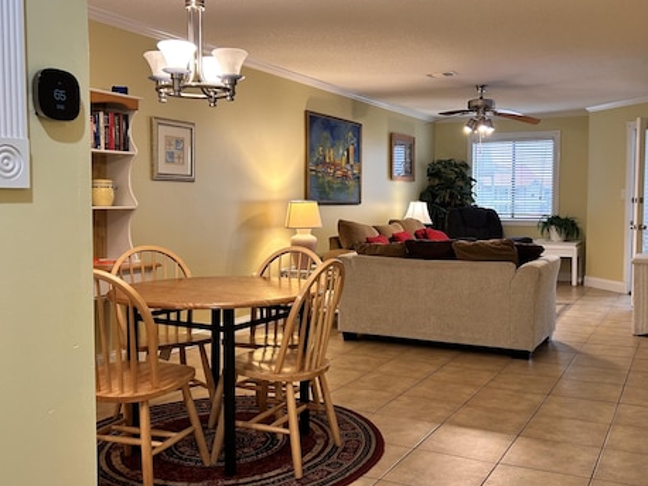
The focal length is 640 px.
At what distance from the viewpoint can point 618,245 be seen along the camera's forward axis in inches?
311

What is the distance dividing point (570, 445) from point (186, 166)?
355cm

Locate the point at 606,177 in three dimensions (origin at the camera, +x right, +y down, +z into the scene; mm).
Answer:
(3653, -852, 8000)

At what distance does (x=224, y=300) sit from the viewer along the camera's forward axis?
271cm

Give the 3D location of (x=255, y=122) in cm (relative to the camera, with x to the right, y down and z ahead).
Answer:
(-63, -113, 597)

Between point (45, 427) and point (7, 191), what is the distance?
0.49 m

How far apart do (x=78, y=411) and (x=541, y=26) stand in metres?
4.21

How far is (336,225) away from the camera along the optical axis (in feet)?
24.1

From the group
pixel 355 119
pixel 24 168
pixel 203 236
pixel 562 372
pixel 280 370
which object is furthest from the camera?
pixel 355 119

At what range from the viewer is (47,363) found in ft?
4.49

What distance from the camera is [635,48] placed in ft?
16.7

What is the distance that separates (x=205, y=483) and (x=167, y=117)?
3.14 metres

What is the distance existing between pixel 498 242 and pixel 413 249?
0.67 meters

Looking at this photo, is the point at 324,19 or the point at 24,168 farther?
the point at 324,19

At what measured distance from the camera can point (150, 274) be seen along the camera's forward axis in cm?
459

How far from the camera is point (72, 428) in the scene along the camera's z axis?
4.69 ft

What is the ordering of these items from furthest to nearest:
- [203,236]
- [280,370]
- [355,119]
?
[355,119] → [203,236] → [280,370]

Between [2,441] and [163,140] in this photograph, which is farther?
[163,140]

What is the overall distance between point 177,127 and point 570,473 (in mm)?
3792

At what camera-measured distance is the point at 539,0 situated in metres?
3.93

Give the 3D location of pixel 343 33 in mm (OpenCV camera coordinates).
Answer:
(148, -1604, 4829)

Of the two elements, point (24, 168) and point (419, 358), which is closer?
point (24, 168)

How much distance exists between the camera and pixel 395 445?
10.0 ft
